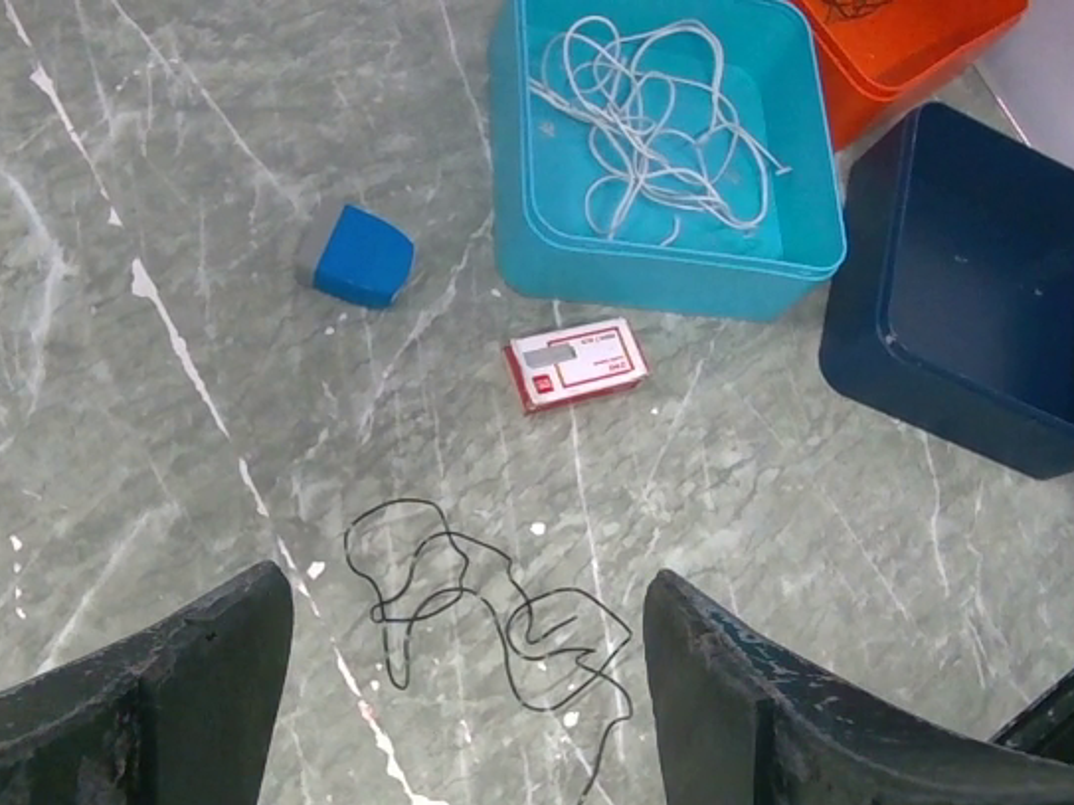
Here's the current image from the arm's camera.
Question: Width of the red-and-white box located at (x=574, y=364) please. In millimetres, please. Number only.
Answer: 38

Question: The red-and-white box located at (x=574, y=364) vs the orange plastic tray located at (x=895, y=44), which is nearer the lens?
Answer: red-and-white box

